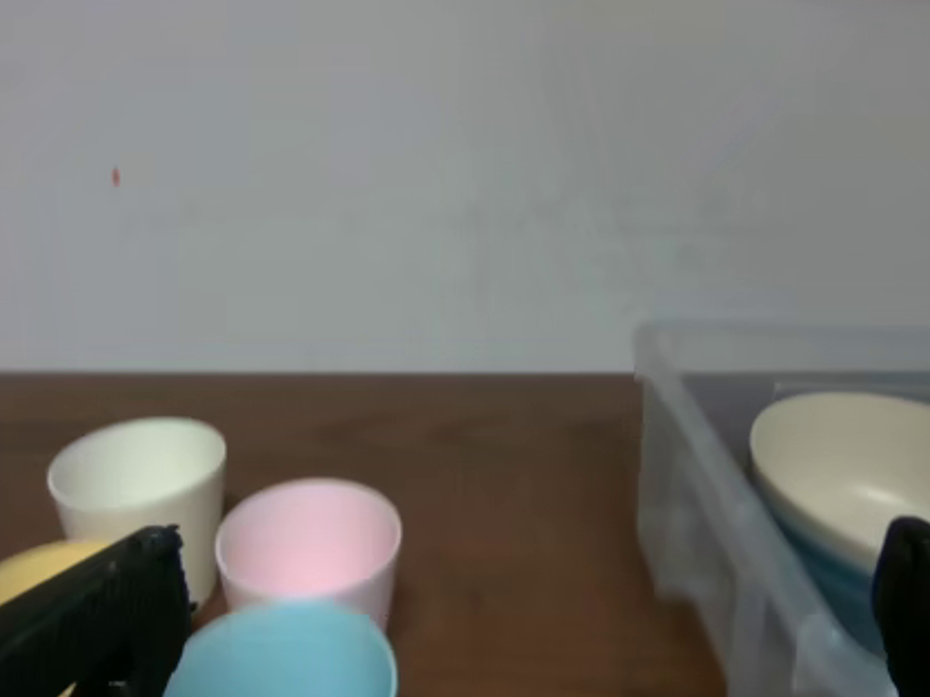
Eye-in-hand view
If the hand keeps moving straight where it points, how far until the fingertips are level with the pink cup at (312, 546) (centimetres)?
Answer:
about 18.9 cm
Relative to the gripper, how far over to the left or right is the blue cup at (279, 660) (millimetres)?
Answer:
left: 90 mm
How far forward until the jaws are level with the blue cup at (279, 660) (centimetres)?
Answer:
about 11.5 cm
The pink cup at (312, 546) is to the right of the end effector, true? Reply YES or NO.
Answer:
NO
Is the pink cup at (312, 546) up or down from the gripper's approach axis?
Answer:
down
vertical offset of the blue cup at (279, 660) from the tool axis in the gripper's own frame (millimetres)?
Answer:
down: 170 mm
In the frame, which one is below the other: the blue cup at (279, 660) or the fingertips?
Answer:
the blue cup at (279, 660)
